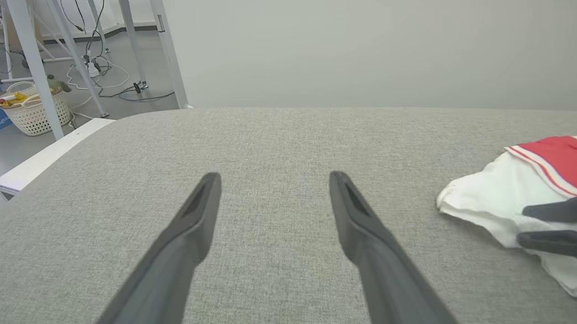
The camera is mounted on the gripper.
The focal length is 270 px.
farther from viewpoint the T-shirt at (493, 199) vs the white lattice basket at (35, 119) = white lattice basket
